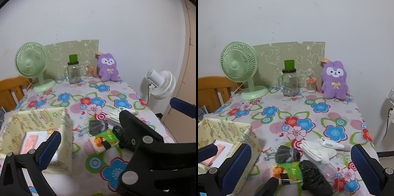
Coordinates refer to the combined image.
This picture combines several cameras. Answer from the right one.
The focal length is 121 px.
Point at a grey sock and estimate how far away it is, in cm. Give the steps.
Location: (287, 153)
Opposite edges: (274, 155), (299, 151)
Size in the image = √((299 − 274)² + (155 − 151)²) = 25 px
Real size ≈ 6.1 cm
Depth = focal length × real size ÷ size in the image = 121 × 6.1 ÷ 25 = 29.5 cm
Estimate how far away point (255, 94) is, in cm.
63.8
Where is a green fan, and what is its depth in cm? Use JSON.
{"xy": [239, 68], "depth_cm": 49.4}
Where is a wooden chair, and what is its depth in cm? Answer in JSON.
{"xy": [203, 92], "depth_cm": 83.3}
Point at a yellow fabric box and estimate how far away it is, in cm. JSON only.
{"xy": [231, 133], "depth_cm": 29.8}
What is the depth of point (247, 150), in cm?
9.9
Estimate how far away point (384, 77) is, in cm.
62.3
